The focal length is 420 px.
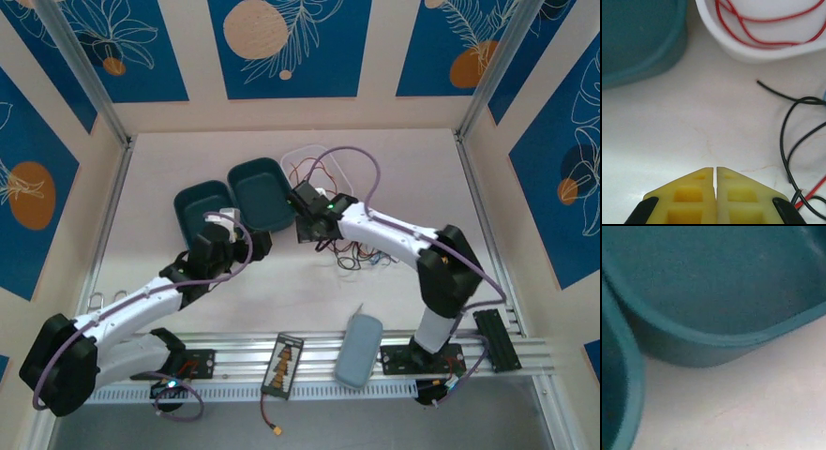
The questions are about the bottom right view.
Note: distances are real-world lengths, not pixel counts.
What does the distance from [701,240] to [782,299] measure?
6.2 cm

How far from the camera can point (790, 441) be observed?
0.23 m

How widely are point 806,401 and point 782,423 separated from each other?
0.02 metres

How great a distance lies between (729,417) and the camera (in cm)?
22.4

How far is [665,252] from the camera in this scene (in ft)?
0.82

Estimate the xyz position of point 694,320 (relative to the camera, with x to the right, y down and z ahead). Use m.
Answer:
(-0.010, -0.010, 0.238)

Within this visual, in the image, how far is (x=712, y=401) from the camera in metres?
0.23

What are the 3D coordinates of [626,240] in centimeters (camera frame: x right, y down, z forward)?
(-4.9, -5.6, 24.7)

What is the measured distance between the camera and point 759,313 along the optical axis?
0.25 m

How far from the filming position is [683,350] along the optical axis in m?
0.18

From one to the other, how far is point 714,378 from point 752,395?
23 millimetres

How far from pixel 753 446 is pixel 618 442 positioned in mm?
93

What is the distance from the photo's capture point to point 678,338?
166 millimetres

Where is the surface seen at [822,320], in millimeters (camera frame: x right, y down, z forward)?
(69, -11, 260)

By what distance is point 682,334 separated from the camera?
165 millimetres

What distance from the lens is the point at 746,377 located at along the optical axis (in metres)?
0.23
